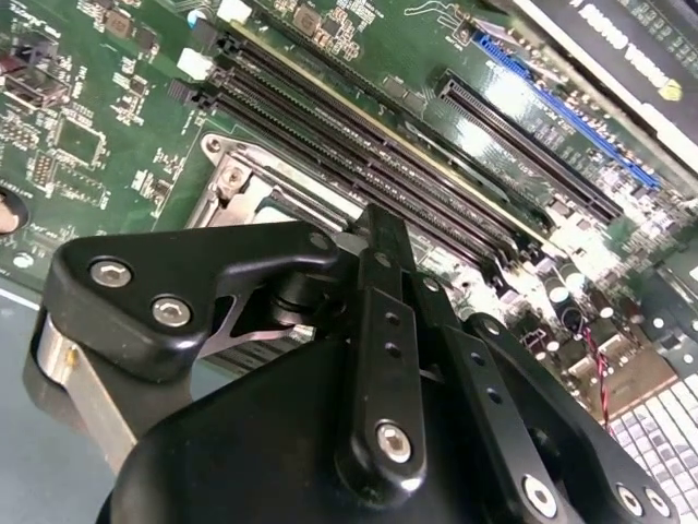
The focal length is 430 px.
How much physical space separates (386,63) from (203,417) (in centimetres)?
13.2

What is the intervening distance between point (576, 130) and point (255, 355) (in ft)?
0.586

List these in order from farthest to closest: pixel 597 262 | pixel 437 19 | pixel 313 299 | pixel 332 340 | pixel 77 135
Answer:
pixel 597 262
pixel 77 135
pixel 437 19
pixel 313 299
pixel 332 340

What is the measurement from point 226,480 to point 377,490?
20 mm

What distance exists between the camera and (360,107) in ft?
0.423

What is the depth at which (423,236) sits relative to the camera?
0.607ft

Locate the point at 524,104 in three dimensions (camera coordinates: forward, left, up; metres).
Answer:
(0.156, -0.064, 0.056)

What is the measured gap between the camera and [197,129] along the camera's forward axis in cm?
16.5

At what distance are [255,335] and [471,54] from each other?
0.118m

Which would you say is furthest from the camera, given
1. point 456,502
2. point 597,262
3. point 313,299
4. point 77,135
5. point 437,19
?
point 597,262

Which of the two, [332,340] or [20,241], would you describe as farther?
[20,241]

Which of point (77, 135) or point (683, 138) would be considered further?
point (77, 135)

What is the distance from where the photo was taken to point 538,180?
17.2cm

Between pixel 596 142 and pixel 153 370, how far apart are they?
166 mm

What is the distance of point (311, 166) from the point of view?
0.169 m

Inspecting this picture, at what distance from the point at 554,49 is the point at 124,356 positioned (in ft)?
0.318

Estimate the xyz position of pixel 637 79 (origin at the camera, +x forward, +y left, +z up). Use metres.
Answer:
(0.086, -0.058, 0.036)

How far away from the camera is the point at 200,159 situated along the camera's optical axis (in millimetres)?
171

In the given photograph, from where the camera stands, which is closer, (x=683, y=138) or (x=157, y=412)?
(x=157, y=412)

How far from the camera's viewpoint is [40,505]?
7.54 inches

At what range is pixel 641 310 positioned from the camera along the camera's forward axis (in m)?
0.204

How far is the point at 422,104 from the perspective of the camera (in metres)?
0.157

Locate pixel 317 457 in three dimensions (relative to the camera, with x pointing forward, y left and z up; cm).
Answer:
(6.3, 0.4, -2.9)
